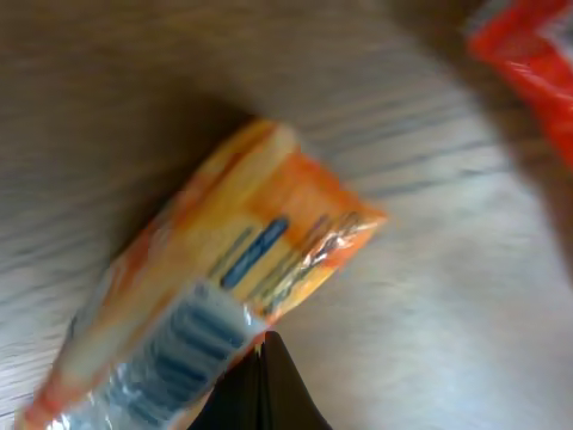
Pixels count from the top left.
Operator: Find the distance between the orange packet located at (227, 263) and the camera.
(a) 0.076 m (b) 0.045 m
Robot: (a)
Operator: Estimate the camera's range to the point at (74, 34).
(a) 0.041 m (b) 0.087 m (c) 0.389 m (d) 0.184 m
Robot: (b)
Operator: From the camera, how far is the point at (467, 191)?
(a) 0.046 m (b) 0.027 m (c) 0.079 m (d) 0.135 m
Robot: (d)
